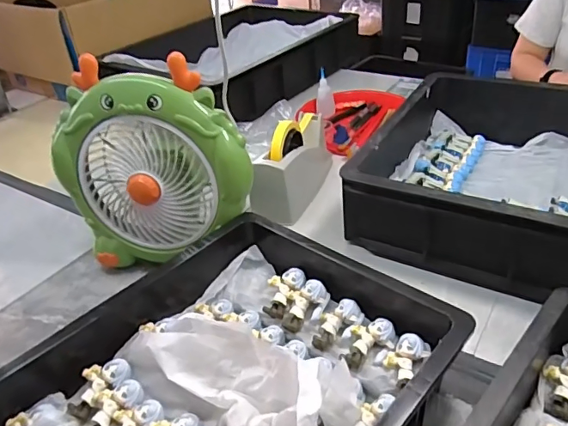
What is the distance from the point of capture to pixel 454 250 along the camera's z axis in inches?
23.29

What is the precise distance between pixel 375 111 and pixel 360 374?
675 millimetres

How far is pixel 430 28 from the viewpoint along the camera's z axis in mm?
2301

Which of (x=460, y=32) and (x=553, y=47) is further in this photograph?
(x=460, y=32)

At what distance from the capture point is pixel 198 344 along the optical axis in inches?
17.83

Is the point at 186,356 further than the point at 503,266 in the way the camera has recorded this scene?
No

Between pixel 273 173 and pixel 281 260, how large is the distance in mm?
161

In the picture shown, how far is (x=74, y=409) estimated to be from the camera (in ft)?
1.527

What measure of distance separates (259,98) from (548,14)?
0.688 m

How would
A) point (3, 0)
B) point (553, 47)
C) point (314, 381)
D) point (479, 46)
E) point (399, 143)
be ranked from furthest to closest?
point (479, 46)
point (3, 0)
point (553, 47)
point (399, 143)
point (314, 381)

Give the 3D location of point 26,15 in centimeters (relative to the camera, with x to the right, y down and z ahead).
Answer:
(-73.2, -56.1, 138.6)

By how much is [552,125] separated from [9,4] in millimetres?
1377

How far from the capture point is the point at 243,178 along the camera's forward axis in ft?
1.903

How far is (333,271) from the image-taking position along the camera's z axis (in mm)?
560

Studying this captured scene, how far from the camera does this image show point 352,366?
0.469m

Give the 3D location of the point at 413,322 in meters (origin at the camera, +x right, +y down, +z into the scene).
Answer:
(0.138, 0.116, 0.506)

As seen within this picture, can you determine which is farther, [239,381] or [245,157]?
[245,157]

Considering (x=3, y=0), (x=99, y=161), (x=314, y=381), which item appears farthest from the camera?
(x=3, y=0)

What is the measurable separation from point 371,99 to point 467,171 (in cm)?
35.4

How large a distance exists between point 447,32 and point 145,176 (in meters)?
2.113

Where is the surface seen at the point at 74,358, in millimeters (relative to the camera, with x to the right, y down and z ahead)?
(-215, 150, 499)

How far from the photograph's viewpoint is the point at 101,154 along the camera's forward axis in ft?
2.193

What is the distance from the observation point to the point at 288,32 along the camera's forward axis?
53.84 inches
